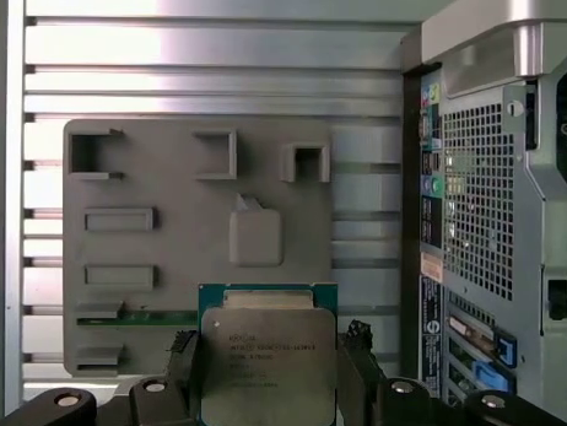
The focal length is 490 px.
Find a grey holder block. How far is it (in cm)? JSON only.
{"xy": [304, 160], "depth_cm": 38.8}
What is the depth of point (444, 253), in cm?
34.5
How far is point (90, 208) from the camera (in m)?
0.393
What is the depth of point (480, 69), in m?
0.297
